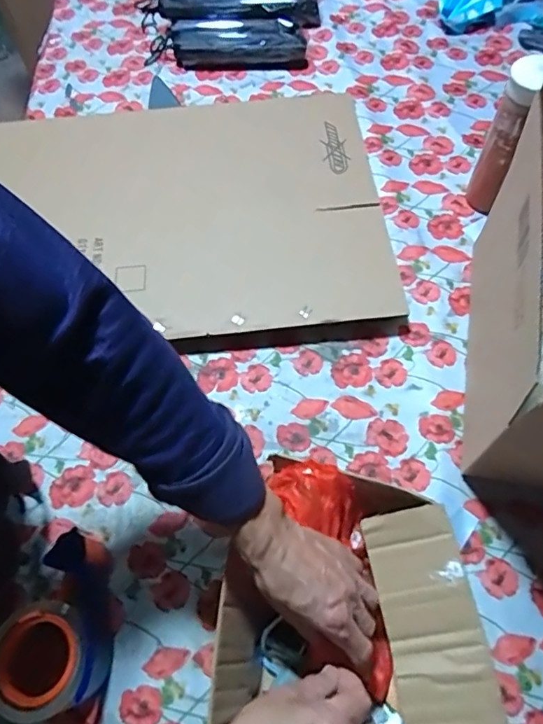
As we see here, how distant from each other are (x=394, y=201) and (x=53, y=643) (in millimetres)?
727

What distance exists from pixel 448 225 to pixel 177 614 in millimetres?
636

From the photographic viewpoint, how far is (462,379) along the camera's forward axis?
67.7 cm

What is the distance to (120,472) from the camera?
25.05 inches

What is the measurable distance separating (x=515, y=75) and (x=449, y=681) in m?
0.66

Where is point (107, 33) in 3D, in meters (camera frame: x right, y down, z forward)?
(-0.337, -0.674, 1.031)

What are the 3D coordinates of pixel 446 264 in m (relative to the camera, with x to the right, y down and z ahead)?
(0.254, -0.142, 0.752)

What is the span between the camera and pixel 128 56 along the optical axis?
3.258 ft

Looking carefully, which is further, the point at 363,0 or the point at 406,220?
the point at 363,0

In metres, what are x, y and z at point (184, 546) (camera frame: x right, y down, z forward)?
(-0.097, 0.204, 0.599)

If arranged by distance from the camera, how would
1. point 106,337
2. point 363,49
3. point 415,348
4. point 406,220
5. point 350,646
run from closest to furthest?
point 106,337 → point 350,646 → point 415,348 → point 406,220 → point 363,49

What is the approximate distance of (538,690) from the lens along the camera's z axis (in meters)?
0.53

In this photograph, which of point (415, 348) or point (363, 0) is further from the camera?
point (363, 0)

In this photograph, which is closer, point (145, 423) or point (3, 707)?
point (145, 423)

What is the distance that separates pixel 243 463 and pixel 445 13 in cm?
102.3

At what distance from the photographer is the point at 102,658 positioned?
0.55m

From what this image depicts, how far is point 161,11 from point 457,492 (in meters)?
1.02

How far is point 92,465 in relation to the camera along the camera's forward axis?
0.64 metres

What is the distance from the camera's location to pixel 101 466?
64.1 cm

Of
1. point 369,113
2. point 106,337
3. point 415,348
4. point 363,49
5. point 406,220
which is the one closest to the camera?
point 106,337

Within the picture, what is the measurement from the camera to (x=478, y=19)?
3.228 ft

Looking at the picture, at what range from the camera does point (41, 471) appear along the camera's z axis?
63.9 cm

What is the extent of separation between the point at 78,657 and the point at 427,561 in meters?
0.34
